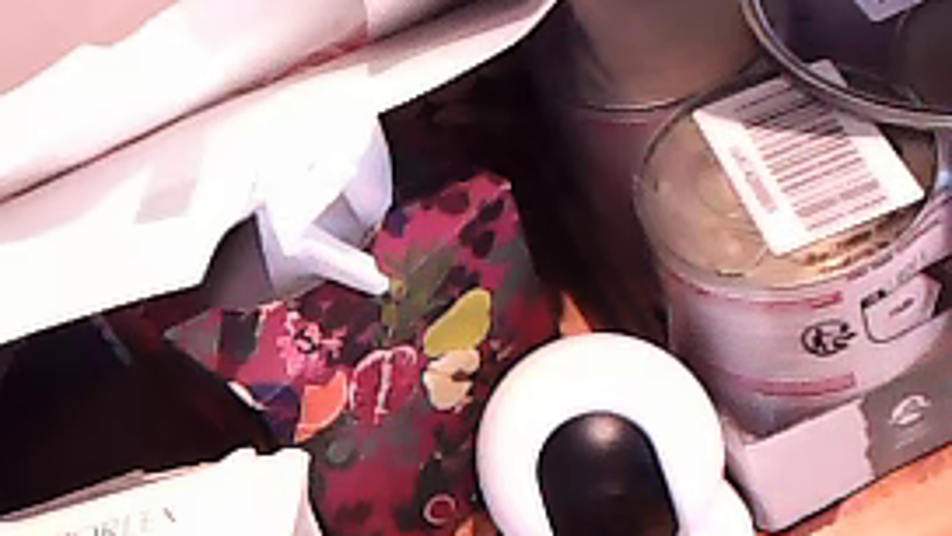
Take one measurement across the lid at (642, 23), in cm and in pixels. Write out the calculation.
Physical size: about 7.7 cm
Opposite edges: (543, 43), (739, 4)
Size in the image = sqrt((739 - 543)^2 + (43 - 4)^2) = 200 px
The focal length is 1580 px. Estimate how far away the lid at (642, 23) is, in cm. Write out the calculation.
Distance = focal length * physical size / size in the image = 1580 * 7.7 / 200 = 60.8 cm
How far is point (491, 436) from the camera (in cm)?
51.6
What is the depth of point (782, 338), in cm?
52.5
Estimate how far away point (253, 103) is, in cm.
49.5
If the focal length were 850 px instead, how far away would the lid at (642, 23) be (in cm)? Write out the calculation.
Distance = focal length * physical size / size in the image = 850 * 7.7 / 200 = 32.7 cm
